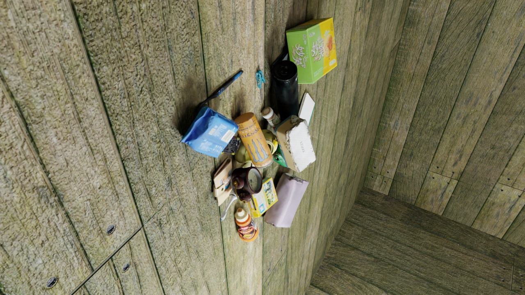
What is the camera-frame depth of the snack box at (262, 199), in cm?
124.4
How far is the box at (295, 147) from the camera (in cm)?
113.4
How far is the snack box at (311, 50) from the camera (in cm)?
113.9
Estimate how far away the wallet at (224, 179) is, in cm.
101.3
